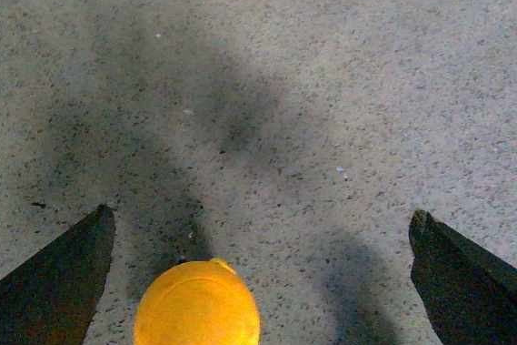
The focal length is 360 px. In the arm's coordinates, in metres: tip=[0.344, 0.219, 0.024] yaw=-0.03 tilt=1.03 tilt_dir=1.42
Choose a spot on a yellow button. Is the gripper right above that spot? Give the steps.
Yellow button: pixel (197, 309)
Spot straight below the gripper: (202, 269)
Gap right in the picture: about -0.013 m
Gap up in the picture: about -0.022 m
Picture right, in the arm's axes = (cos(yaw), sin(yaw)) = (cos(-0.03), sin(-0.03)) = (1.000, -0.030)
Picture up, in the arm's axes = (-sin(yaw), cos(yaw)) = (0.030, 1.000)
Move = gap right * picture right + gap up * picture up = -0.013 * (1.000, -0.030) + (-0.022) * (0.030, 1.000) = (-0.014, -0.022) m
Target = tip + move = (0.344, 0.219) + (-0.014, -0.022) = (0.330, 0.197) m
Length of the move = sqrt((-0.014)^2 + (-0.022)^2) = 0.026 m
Lined up (within 0.02 m)? 0.026 >= 0.02, so no
